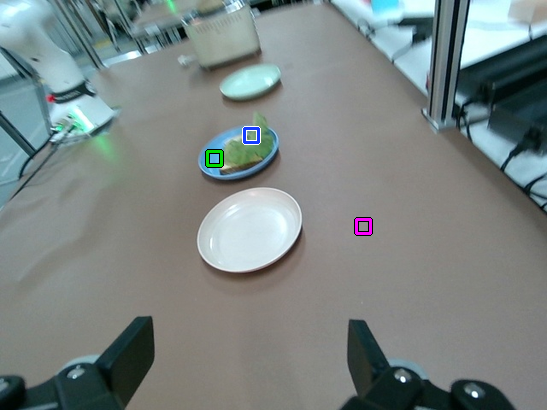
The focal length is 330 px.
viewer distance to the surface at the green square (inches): 31.7
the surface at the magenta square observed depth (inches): 22.5
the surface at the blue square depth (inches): 31.1
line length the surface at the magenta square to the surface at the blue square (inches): 14.3
